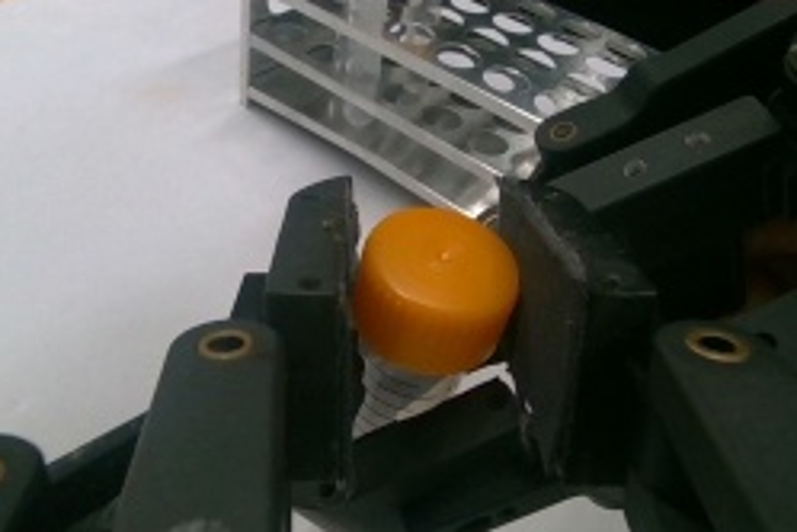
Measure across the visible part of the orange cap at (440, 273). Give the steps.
Physical span: about 2.3 cm
Opposite edges: (409, 366), (459, 217)
Span in the image = sqrt((459 - 409)^2 + (366 - 217)^2) = 157 px
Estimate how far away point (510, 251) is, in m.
0.098
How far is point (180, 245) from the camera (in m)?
0.287
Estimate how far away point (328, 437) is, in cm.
8.0
